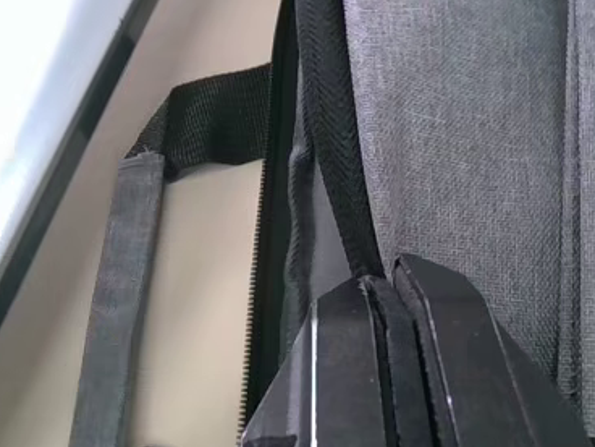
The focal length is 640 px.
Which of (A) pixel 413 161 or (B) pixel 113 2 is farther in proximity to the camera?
(B) pixel 113 2

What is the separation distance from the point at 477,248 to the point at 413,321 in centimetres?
3.2

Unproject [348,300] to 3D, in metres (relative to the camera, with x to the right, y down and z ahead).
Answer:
(0.007, 0.010, 0.081)

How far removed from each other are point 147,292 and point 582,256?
125 mm

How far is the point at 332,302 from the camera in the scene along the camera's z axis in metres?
0.080

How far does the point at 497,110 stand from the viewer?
0.113 m

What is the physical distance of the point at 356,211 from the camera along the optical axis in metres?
0.106

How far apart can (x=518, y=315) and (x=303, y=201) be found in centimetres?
4.8

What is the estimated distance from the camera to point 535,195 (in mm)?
106

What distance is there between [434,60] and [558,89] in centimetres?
2.3

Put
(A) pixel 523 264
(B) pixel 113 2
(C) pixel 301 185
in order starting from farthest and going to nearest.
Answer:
(B) pixel 113 2 → (C) pixel 301 185 → (A) pixel 523 264

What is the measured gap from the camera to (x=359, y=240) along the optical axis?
0.341ft

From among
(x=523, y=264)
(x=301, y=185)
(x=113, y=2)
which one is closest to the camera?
(x=523, y=264)

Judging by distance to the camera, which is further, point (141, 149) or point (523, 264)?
point (141, 149)

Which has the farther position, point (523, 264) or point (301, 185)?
point (301, 185)

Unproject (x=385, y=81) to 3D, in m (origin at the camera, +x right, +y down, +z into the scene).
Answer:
(0.016, -0.025, 0.114)

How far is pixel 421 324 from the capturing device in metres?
0.074

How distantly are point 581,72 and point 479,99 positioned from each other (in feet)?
0.060

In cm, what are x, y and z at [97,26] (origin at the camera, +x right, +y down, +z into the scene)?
(-5.1, -5.0, 16.4)

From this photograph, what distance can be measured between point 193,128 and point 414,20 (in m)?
0.090

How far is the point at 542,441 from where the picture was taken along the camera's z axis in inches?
2.33

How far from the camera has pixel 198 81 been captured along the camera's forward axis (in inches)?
7.66

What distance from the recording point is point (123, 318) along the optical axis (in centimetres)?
17.6
